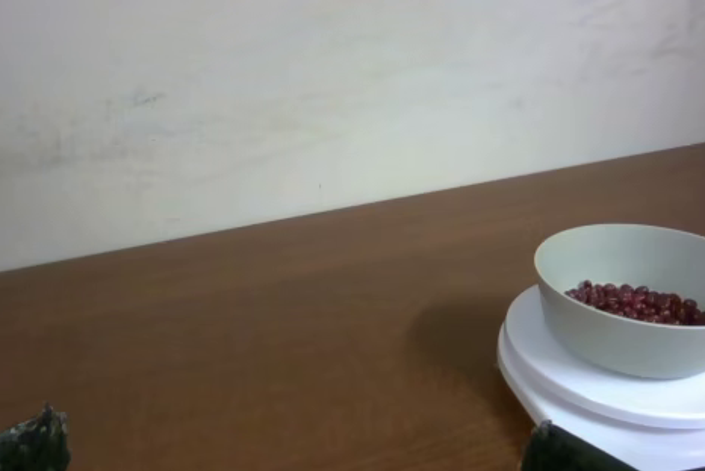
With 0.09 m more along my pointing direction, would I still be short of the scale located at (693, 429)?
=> Yes.
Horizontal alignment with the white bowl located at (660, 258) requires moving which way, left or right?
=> I'd say right.
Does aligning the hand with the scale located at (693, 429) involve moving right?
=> Yes.
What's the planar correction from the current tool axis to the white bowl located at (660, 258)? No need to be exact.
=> Go 0.24 m right and 0.06 m down.
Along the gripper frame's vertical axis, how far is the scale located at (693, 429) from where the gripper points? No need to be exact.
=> The gripper should go 0.12 m down.
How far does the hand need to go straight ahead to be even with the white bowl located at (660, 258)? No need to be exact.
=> 0.23 m along the approach axis.
